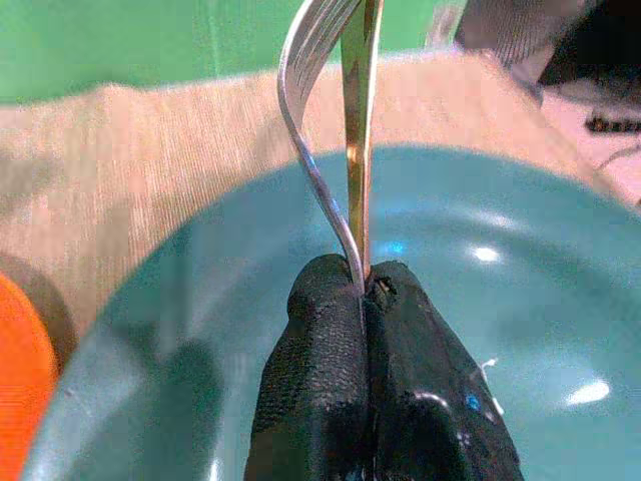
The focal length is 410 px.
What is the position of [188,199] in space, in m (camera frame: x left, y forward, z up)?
(0.060, 0.183, 0.019)

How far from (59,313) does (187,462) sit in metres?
0.079

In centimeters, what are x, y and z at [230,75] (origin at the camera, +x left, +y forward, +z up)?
(5.2, 23.2, 9.5)

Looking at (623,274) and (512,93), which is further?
(512,93)

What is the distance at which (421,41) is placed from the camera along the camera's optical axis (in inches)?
10.35

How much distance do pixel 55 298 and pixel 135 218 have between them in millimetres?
43

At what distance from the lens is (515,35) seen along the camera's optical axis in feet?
2.340

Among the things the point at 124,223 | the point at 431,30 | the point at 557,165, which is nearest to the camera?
the point at 124,223

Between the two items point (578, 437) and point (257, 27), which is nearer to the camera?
point (578, 437)

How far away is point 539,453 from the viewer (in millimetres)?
125

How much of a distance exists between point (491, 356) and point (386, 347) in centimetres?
9.2

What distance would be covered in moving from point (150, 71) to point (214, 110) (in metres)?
0.038

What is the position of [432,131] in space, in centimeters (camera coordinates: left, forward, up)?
(-5.9, 22.1, 6.0)

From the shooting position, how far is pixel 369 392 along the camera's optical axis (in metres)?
0.066

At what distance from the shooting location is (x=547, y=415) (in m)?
0.132

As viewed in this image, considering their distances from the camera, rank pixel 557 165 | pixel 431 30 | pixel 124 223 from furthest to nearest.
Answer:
pixel 431 30
pixel 557 165
pixel 124 223

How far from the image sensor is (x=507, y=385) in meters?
0.136

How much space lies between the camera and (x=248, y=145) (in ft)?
0.673

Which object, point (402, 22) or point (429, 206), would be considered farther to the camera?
point (402, 22)

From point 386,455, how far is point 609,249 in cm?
13.7

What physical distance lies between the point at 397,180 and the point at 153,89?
0.149m

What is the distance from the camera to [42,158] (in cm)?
19.1

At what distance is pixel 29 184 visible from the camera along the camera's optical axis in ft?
0.597
